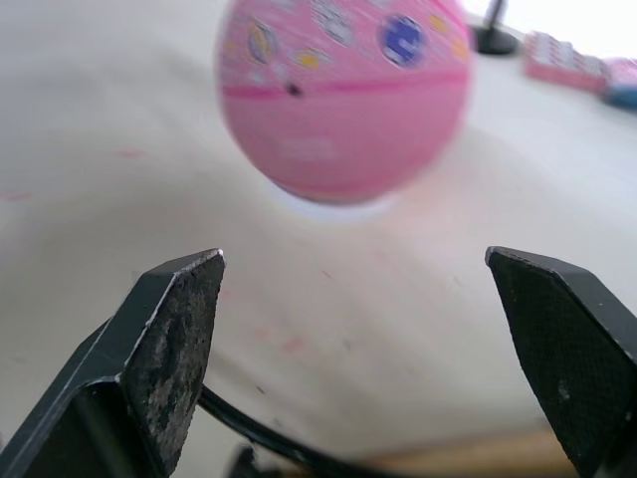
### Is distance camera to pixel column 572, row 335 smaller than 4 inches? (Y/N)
Y

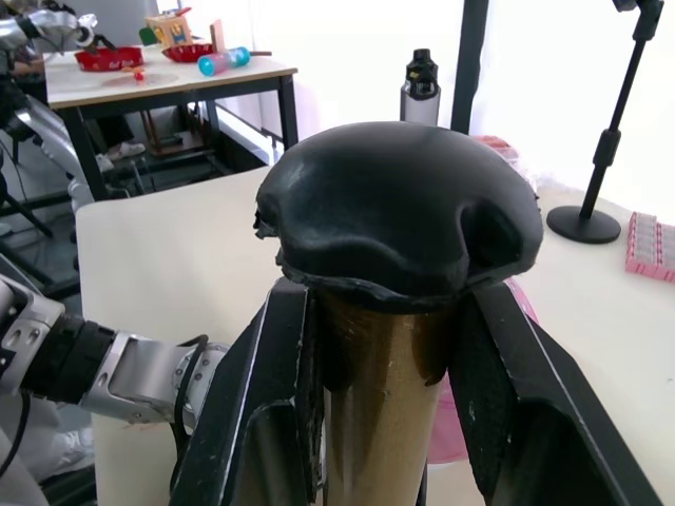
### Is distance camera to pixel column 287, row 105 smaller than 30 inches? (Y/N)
N

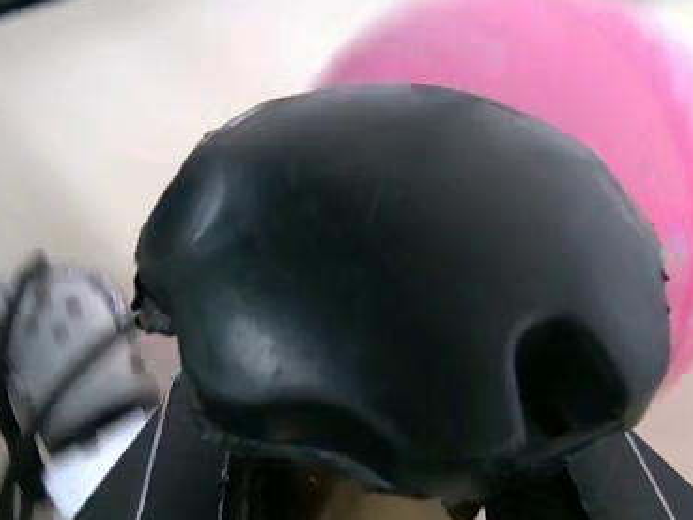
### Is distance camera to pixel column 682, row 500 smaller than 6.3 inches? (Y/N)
Y

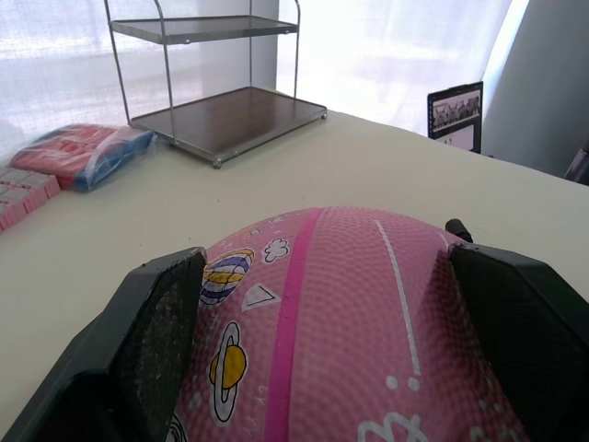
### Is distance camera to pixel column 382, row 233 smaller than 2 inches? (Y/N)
N

